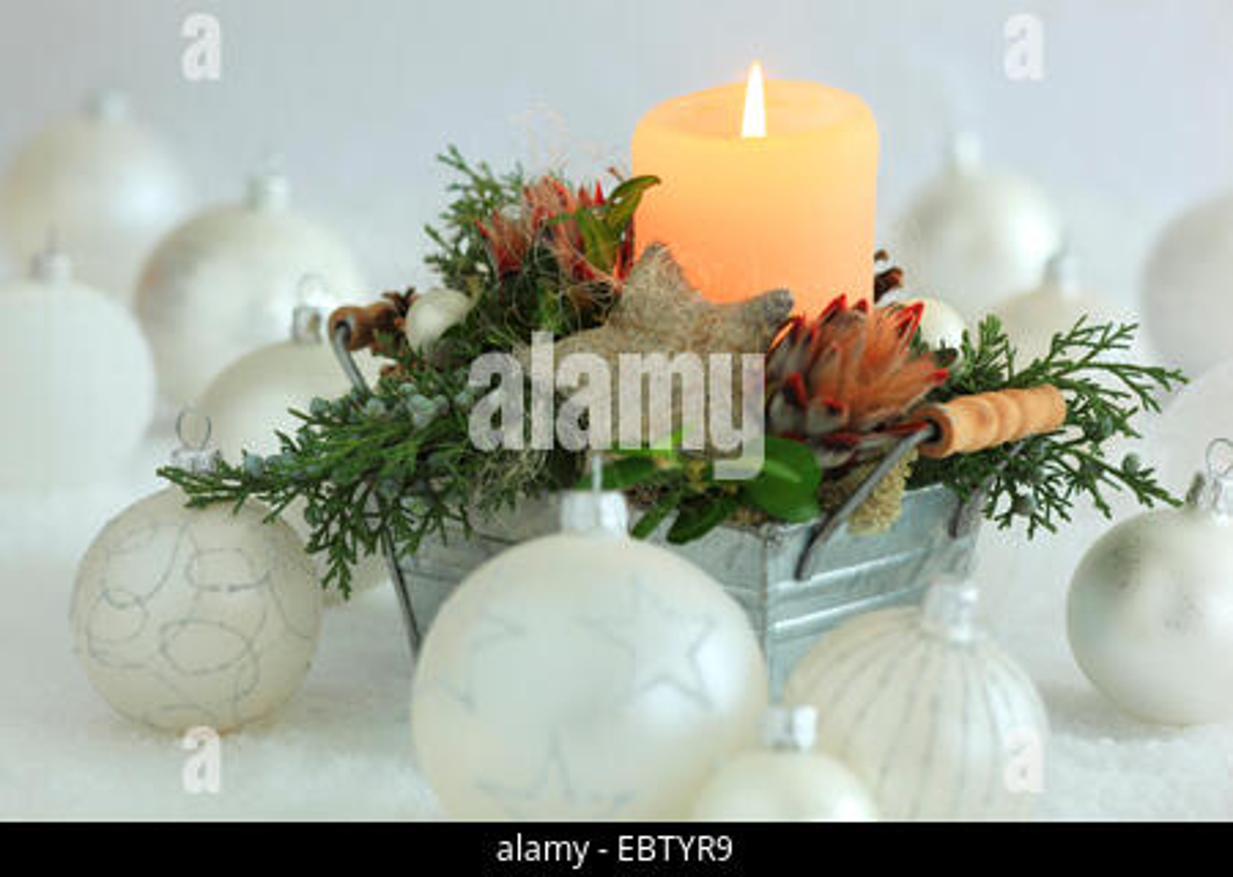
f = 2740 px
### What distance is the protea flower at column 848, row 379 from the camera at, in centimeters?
73.3

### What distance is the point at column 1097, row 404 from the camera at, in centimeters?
79.9

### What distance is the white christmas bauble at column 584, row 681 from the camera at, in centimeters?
65.7

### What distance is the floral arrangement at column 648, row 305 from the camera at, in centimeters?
76.6

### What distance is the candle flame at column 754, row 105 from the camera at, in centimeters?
79.3

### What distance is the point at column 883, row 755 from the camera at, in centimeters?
67.3

